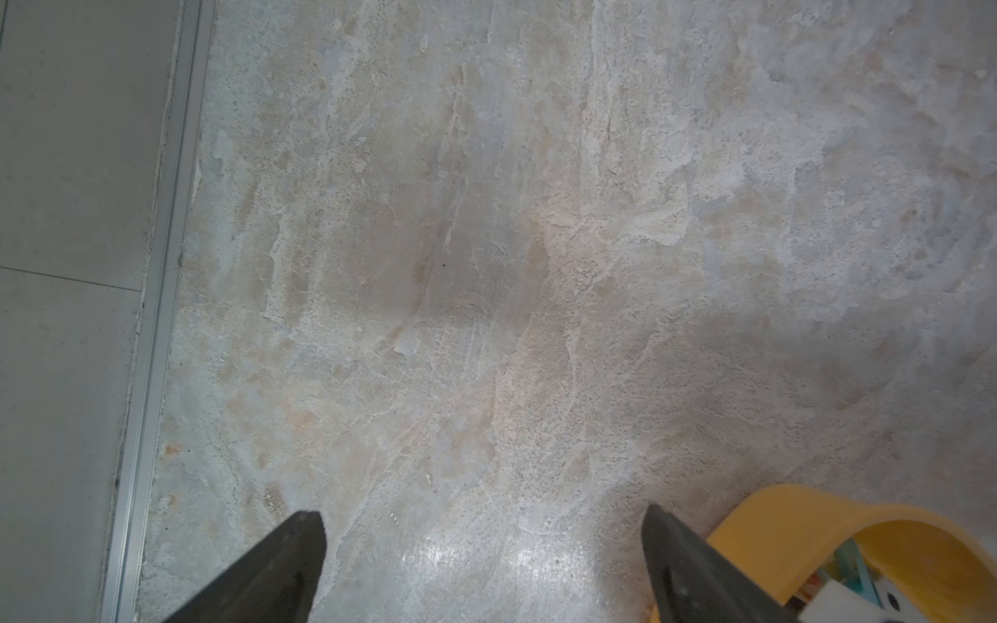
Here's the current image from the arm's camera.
**Question:** Determine the left-right offset of the box @ (781,515) from the fingertips.
**Answer:** right by 0.15 m

**Question:** How much reach is still needed along the approach axis to get level with the box @ (781,515)?
**Answer:** about 0.05 m

